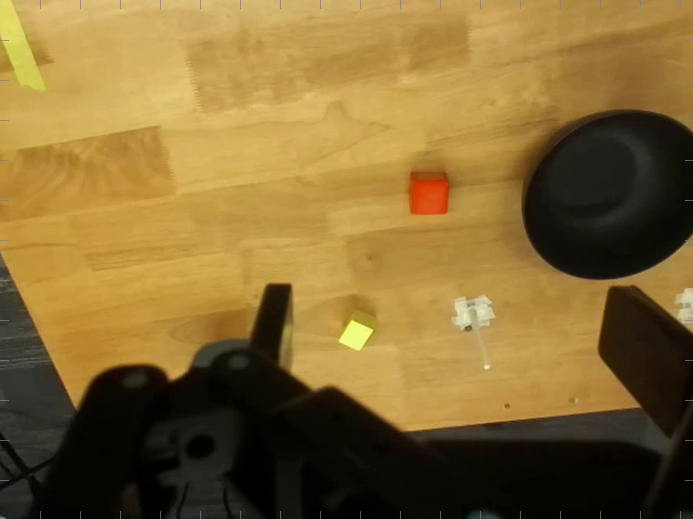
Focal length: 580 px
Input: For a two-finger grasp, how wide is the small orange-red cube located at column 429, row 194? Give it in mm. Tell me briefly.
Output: 40 millimetres
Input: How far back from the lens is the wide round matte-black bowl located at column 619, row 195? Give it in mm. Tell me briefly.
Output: 604 millimetres from the camera.
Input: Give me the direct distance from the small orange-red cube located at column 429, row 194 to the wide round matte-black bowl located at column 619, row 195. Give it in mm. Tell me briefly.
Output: That's roughly 202 millimetres.
